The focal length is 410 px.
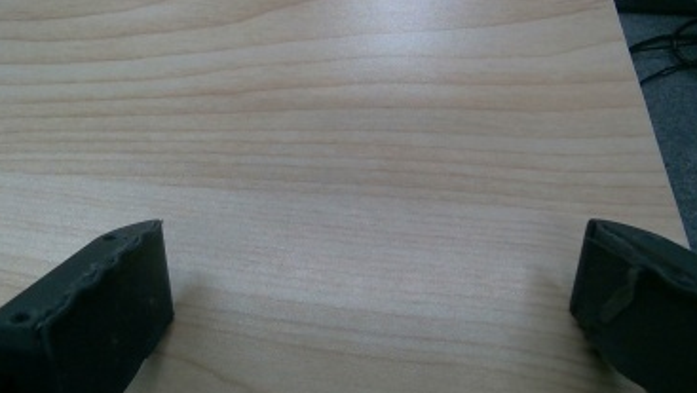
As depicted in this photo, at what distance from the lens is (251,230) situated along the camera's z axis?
0.105 metres

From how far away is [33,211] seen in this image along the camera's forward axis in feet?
0.351

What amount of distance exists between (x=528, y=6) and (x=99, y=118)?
146 millimetres

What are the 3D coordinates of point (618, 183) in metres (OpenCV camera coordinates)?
(0.072, -0.004, 0.112)

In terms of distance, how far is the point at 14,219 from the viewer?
10.6 centimetres

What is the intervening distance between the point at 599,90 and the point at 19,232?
16.9 centimetres

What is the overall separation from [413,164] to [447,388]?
0.057 meters

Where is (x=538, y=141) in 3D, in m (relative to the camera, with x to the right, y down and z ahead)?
(0.054, -0.016, 0.119)

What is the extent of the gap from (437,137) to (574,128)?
0.130 feet

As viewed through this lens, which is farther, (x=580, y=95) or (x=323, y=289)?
(x=580, y=95)

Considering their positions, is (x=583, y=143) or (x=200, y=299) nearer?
(x=200, y=299)

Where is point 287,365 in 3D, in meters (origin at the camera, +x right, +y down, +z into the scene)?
(-0.014, 0.038, 0.090)

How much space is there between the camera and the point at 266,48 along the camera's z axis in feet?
0.450

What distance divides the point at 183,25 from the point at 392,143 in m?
0.086

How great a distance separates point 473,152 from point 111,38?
126 millimetres

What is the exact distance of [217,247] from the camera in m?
0.103

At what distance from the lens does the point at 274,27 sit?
142 millimetres

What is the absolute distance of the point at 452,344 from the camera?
93mm

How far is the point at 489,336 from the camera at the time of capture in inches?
3.64

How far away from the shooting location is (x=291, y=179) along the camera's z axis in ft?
0.370

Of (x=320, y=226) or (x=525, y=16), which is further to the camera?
(x=525, y=16)
